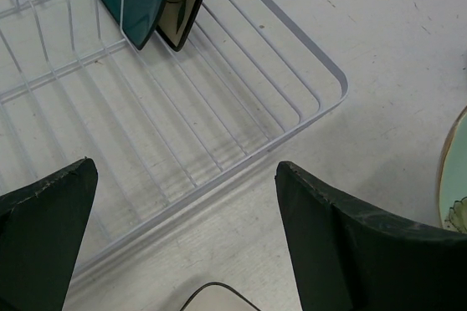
> How far to go forward till I'm level with the dish rack near (43, 86) in centimeters?
17.8cm forward.
> How far to go forward till I'm level with the cream floral plate near (454, 171) in centimeters?
4.3cm forward.
> Is the cream floral plate near (454, 171) right of the gripper or left of it?
My answer: right.
> What lateral offset separates the dish rack near (43, 86) from the gripper's fingertips in centimeters?
Close to 16.0cm left.
